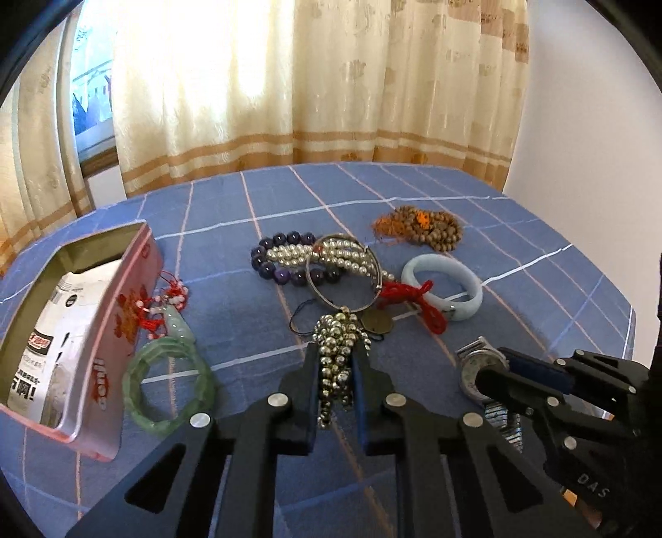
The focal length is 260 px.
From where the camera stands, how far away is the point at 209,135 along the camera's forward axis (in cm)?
56.7

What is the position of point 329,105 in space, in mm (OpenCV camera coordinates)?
(-12, -568, 659)

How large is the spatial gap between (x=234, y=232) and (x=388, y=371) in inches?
8.27

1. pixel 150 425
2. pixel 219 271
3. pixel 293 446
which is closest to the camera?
pixel 293 446

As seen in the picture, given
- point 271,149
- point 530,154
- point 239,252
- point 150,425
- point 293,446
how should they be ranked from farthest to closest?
point 530,154
point 271,149
point 239,252
point 150,425
point 293,446

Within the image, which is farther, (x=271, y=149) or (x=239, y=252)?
(x=271, y=149)

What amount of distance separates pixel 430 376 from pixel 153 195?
462 mm

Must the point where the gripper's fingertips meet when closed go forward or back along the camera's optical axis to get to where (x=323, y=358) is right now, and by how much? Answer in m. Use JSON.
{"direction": "back", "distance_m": 0.024}

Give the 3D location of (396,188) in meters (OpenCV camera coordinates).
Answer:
(0.103, -0.159, 0.384)

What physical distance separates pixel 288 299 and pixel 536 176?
1.65m

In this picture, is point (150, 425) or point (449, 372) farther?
point (449, 372)

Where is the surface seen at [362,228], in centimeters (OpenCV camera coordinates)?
(3.2, -6.3, 27.4)

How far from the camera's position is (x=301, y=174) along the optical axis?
402 millimetres

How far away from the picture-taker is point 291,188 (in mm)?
352

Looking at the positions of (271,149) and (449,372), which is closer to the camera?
(449,372)

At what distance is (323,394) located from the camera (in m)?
0.10

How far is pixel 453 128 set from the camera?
0.90 meters

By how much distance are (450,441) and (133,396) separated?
16.3 cm

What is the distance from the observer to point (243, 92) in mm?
563

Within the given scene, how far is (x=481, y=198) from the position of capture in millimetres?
413

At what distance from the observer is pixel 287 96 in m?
0.58

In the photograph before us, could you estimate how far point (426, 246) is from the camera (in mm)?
259

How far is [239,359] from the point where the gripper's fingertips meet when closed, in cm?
6.1

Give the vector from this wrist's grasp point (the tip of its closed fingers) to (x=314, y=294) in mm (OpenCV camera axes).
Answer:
(-14, -28, 64)

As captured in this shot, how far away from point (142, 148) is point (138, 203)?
40.1 cm

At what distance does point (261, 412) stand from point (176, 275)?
18.4 centimetres

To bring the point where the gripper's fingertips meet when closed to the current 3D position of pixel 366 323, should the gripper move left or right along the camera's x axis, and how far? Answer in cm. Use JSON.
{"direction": "right", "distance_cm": 2.3}
